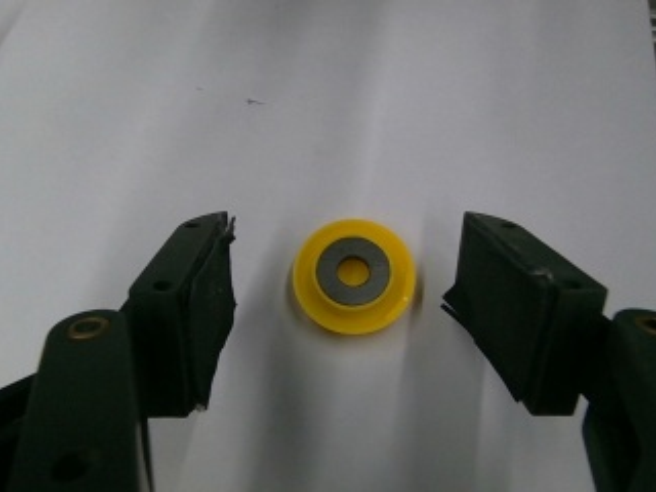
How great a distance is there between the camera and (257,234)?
0.121 m

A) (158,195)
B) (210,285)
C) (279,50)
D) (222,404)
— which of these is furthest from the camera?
(279,50)

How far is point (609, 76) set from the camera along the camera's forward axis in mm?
139

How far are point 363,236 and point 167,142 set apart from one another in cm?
6.9

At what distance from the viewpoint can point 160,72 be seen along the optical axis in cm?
14.5

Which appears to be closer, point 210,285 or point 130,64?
point 210,285

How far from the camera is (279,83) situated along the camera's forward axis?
0.464 feet

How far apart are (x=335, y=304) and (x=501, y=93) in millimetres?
87

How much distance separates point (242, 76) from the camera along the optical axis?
14.3 cm

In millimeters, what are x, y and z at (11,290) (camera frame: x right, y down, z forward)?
(-85, 12, 117)

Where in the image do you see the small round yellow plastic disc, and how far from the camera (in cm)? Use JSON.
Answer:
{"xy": [353, 275], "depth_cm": 10.9}

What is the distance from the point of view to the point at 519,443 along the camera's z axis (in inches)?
3.93

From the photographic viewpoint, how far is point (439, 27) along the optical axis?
14.9cm

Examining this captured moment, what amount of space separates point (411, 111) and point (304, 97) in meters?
0.033

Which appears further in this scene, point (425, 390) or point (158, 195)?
point (158, 195)

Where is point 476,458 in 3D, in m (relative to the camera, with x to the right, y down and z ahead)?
(0.033, 0.047, 0.099)

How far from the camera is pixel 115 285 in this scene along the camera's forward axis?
4.58 inches

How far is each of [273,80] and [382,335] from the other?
8.7 cm
